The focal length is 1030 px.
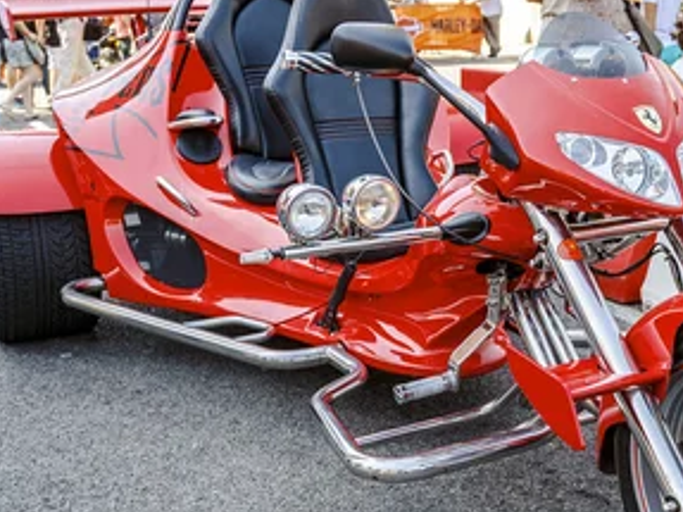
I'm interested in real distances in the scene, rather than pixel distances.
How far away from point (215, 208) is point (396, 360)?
979 mm

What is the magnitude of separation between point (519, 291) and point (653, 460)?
2.27 ft

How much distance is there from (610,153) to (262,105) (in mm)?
2027

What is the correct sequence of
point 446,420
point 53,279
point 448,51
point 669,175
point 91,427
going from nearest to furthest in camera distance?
point 669,175
point 446,420
point 91,427
point 53,279
point 448,51

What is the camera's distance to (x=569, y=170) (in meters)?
2.15

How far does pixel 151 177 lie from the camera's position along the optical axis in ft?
12.3

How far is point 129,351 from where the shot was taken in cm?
416

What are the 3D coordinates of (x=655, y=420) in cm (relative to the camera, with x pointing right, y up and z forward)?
(64, -33, 205)

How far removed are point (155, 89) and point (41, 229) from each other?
0.69 m

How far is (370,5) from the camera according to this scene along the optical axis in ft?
12.0

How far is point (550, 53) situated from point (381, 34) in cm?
42

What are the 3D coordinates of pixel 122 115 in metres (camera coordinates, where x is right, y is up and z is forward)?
(-0.80, 0.52, 3.94)

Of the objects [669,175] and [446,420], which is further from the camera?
[446,420]

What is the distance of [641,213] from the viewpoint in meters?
2.15

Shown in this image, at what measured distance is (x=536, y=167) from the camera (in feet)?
7.23

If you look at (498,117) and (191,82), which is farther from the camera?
(191,82)

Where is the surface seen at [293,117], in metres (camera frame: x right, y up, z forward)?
(-0.16, 0.47, 3.58)

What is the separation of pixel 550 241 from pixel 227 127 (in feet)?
6.32

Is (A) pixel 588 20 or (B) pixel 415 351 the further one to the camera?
(B) pixel 415 351

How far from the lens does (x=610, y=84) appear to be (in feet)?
7.46

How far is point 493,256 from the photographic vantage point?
8.44 ft

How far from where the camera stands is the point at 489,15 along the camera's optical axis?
69.6 feet

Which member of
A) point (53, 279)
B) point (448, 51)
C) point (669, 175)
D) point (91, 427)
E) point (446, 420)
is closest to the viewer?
point (669, 175)
